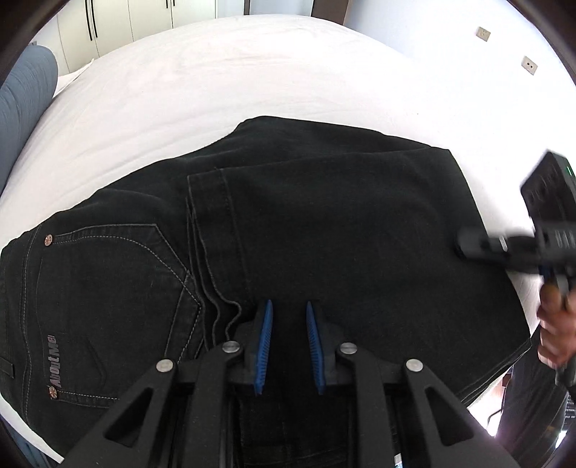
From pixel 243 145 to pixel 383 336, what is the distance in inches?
7.77

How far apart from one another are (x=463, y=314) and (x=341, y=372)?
0.14 metres

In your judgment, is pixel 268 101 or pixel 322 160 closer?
pixel 322 160

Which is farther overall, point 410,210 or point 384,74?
point 384,74

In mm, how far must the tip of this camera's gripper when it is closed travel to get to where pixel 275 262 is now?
30

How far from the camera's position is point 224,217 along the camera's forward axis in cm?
14.9

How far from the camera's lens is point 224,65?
30.8 cm

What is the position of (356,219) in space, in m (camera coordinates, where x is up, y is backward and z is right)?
(0.020, -0.156, 0.049)

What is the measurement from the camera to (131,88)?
0.29 m

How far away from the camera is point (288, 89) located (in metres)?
0.26

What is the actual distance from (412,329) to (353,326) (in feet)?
0.16

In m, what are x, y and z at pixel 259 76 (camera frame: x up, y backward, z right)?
(0.275, -0.282, -0.048)

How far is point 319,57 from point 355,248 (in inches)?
17.73

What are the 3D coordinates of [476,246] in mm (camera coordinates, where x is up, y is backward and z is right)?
(0, -135, 154)

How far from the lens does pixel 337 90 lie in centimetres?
26.8

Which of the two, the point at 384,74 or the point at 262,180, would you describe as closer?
the point at 262,180

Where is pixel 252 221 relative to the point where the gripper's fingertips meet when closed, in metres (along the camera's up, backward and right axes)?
(0.052, -0.021, -0.025)

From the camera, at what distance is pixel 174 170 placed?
0.18 metres

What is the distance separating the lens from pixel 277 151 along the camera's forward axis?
0.595ft

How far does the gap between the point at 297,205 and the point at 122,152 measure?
0.23 metres

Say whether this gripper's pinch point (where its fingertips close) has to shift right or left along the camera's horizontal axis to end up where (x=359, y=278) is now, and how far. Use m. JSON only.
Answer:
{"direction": "right", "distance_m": 0.048}

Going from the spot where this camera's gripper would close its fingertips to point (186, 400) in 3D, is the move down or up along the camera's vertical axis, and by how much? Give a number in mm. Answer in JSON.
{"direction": "down", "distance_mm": 22}

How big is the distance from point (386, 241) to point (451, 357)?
0.11 m

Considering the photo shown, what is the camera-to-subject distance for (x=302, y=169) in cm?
17.1

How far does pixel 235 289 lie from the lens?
136 millimetres
